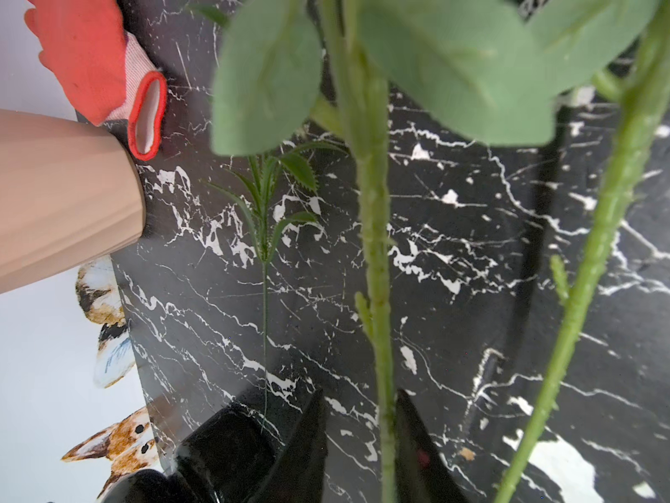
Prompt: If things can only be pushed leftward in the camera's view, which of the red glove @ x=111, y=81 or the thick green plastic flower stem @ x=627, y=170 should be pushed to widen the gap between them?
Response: the red glove

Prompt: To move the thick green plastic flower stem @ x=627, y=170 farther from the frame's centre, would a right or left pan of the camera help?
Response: left

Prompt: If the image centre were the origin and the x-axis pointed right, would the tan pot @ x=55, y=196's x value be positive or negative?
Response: negative

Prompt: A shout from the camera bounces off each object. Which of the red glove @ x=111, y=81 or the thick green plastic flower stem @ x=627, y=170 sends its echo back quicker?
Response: the thick green plastic flower stem

